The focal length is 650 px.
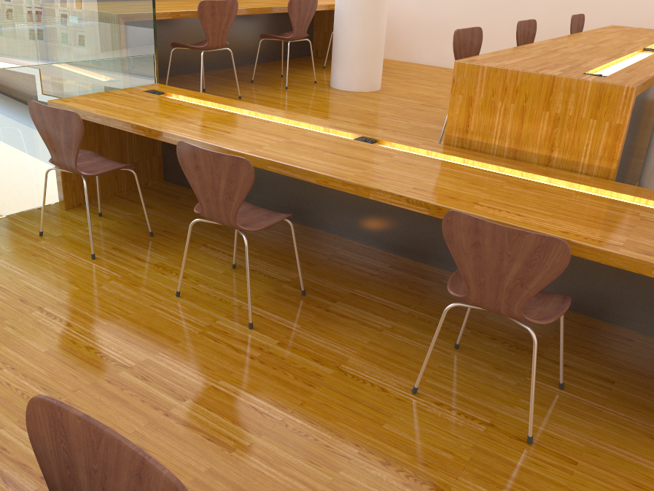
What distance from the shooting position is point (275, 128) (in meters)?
3.09

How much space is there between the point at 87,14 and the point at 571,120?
119 inches

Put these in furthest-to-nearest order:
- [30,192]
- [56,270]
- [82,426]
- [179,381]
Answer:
[30,192] → [56,270] → [179,381] → [82,426]

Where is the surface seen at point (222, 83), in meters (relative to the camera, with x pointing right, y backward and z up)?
(-0.86, -5.25, 1.32)

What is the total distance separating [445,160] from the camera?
112 inches

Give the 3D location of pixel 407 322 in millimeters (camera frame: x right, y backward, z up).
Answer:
(337, -2696, -321)

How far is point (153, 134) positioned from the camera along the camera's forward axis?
2.98 metres

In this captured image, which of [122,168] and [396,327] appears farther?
[122,168]

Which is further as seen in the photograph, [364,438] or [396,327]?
[396,327]

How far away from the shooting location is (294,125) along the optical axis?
3269mm

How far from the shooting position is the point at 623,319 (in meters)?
2.76

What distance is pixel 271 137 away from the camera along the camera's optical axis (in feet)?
9.66

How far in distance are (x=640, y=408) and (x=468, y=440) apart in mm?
677

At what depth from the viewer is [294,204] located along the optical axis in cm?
358

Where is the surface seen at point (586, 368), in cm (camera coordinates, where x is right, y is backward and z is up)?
(98, -246, -47)

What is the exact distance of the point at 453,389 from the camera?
2297 mm

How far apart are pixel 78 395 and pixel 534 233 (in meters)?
1.54

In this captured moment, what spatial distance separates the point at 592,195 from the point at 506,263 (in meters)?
0.76

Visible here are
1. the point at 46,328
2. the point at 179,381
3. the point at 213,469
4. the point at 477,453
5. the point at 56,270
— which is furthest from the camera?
the point at 56,270

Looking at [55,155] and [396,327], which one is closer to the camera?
[396,327]

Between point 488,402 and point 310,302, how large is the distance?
0.90 meters

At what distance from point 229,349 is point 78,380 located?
54cm

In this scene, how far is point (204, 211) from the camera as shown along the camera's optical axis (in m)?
2.57
